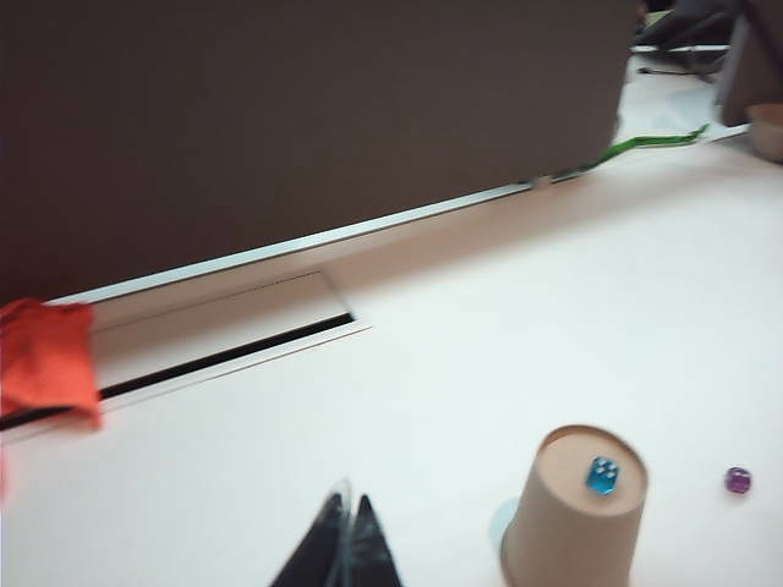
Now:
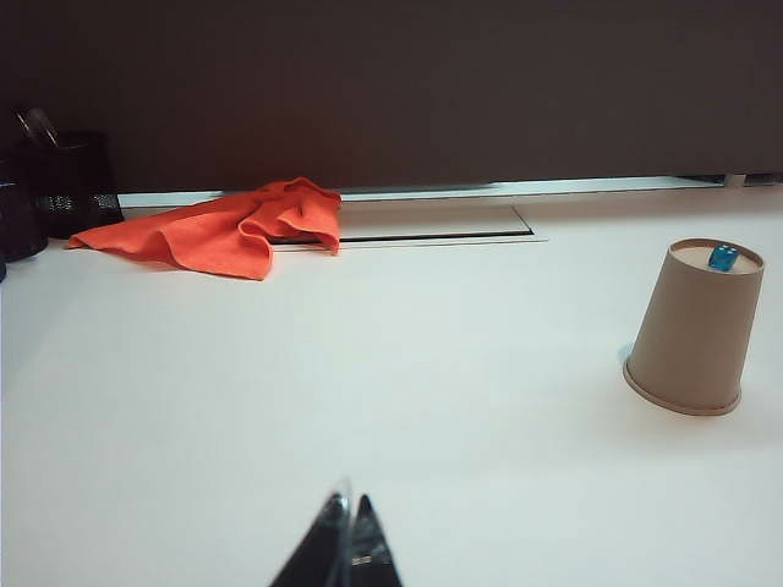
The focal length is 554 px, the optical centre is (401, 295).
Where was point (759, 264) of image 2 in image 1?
[642, 473]
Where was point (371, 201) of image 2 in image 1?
[137, 295]
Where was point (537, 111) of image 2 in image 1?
[326, 155]
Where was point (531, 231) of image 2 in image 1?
[349, 315]
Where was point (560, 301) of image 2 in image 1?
[406, 447]
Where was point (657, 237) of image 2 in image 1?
[486, 293]
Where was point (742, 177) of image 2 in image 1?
[546, 178]
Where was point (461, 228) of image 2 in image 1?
[265, 325]
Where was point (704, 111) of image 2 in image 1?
[505, 122]
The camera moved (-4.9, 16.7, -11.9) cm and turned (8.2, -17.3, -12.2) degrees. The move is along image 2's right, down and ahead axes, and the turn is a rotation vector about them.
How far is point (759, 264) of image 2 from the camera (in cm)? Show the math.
Match in image 1: (642, 473)
Lens distortion: small
With the camera's turn undone = (642, 473) rotated by (-8.2, 17.3, 12.2) degrees = (838, 697)
Disparity in y = 697 - 264 = 433 px
Pixels from centre = 697 - 295 = 402 px
Depth = (focal length · move down - pixels from centre · move ahead) / disparity = (554 · 16.7 - 402 · (-11.9)) / 433 = (9251.8 - (-4783.8)) / 433 = 14035.6 / 433 = 32.4 cm
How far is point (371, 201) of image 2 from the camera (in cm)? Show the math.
Match in image 1: (137, 295)
Lens distortion: small
With the camera's turn undone = (137, 295) rotated by (-8.2, 17.3, 12.2) degrees = (317, 337)
Disparity in y = 337 - 201 = 136 px
Pixels from centre = 337 - 295 = 42 px
Depth = (focal length · move down - pixels from centre · move ahead) / disparity = (554 · 16.7 - 42 · (-11.9)) / 136 = (9251.8 - (-499.8)) / 136 = 9751.6 / 136 = 71.7 cm
